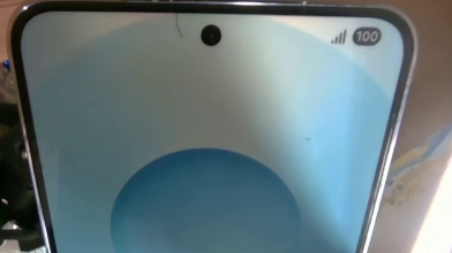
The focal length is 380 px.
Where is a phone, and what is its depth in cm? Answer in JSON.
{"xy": [210, 108], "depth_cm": 6.8}
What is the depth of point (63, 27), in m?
0.06
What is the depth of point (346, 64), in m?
0.07
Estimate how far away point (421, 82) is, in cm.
84.5
